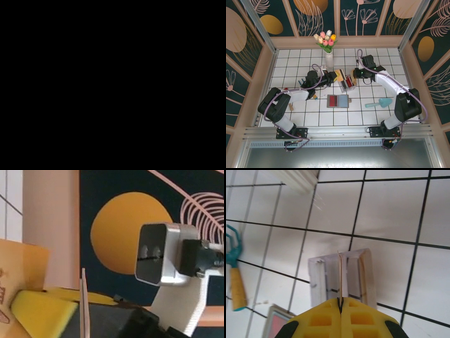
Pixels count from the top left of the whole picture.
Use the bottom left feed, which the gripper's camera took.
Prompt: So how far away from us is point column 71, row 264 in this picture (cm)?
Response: 71.1 centimeters

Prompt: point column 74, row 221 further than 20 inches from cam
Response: yes

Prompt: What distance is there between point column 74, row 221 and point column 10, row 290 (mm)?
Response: 542 millimeters

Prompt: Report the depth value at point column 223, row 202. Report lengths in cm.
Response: 72.9 centimeters

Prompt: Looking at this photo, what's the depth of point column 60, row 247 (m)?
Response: 0.716 meters

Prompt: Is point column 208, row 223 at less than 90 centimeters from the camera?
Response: yes

